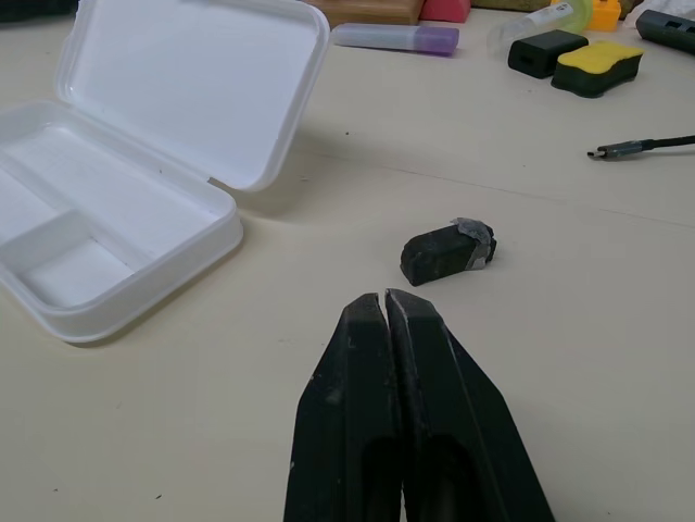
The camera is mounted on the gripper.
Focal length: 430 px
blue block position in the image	Blue block not found
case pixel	(142, 162)
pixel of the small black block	(447, 249)
